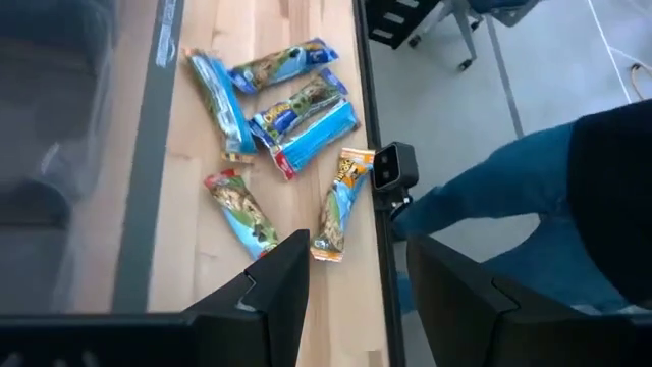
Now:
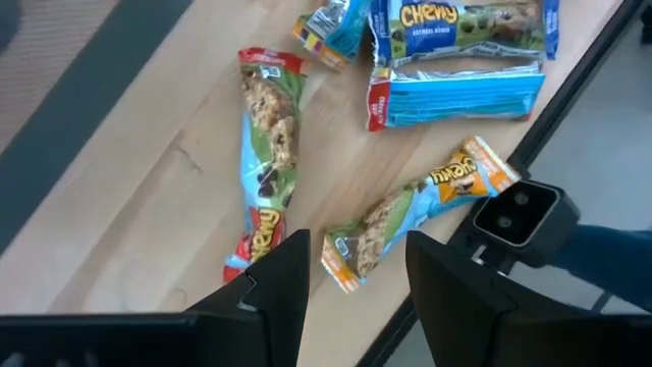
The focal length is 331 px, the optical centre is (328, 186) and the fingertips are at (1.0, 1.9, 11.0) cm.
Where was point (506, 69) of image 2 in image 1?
[330, 110]
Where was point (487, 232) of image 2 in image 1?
[384, 186]
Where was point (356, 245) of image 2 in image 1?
[325, 236]
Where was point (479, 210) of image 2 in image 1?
[373, 179]
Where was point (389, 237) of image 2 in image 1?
[338, 220]
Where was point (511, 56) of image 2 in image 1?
[328, 104]
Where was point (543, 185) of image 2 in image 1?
[387, 145]
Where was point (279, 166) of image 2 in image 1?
[259, 221]
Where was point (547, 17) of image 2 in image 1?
[329, 79]
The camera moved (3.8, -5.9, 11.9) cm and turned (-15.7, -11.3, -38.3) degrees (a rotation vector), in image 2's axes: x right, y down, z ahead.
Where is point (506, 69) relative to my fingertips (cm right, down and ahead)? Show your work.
Same point in image 1: (330, 110)
Lens distortion: small, but there's too little parallax to triangulate reliably
Depth: about 20.7 cm
Right of the camera: about 11.3 cm
Down from the camera: about -7.4 cm
From the fingertips = (right, down, depth) - fingertips = (11.3, -7.4, 20.7) - (1.0, 1.9, 11.0) = (10.3, -9.3, 9.7) cm
Would closing now pinch that exact spot? no
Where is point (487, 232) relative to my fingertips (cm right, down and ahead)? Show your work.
Same point in image 1: (384, 186)
Lens distortion: small
With the camera's turn undone = (384, 186) rotated by (15.7, 11.3, 38.3) degrees = (469, 158)
Shift in y = 158 - 232 = -74 px
Pixels from centre = 158 - 186 = -28 px
Depth = (focal length * move down - pixels from centre * move ahead) / shift = (331 * (-5.9) - (-28) * 11.9) / (-74) = (-1952.9 - (-333.2)) / (-74) = -1619.7 / (-74) = 21.9 cm
Right of the camera = (x - centre x) * depth / focal length = (487 - 328) * 21.9 / 331 = 10.5 cm
Down from the camera = (y - centre y) * depth / focal length = (232 - 186) * 21.9 / 331 = 3.0 cm
From the fingertips = (right, down, depth) - fingertips = (10.5, 3.0, 21.9) - (1.0, 1.9, 11.0) = (9.5, 1.1, 10.9) cm
Would closing now pinch that exact spot? no
